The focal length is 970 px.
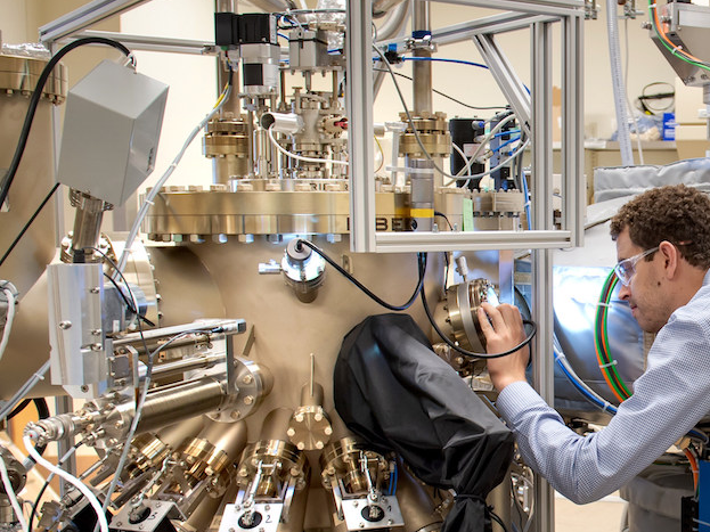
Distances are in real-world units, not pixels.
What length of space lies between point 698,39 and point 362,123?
1.33 meters

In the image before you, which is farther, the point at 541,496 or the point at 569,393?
the point at 569,393

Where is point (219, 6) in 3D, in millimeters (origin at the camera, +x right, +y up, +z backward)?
(-261, 503, -1917)

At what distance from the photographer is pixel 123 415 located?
1395mm

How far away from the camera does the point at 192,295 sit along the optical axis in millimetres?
1757

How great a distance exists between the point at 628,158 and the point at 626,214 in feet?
2.92

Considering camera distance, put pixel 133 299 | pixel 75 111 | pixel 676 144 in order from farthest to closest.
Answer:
pixel 676 144 → pixel 133 299 → pixel 75 111

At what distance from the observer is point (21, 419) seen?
12.9 ft

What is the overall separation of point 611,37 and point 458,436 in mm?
1381

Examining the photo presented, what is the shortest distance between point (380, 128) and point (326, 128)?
0.61 m

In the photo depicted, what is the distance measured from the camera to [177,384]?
5.01 ft

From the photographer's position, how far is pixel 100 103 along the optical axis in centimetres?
122

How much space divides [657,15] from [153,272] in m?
1.44

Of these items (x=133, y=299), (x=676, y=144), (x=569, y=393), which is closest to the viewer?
(x=133, y=299)

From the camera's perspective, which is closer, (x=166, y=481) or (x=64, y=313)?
(x=64, y=313)

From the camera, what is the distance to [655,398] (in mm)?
1546

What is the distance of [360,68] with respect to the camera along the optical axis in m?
1.45

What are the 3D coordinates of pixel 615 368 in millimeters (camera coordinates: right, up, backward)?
(565, -222, -2068)

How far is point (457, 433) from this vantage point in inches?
59.7

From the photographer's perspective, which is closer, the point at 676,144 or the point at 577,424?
the point at 577,424

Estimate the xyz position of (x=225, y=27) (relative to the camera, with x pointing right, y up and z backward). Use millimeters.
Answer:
(-219, 404, -1679)

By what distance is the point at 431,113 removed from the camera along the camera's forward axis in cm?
198

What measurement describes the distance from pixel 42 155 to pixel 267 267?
16.7 inches
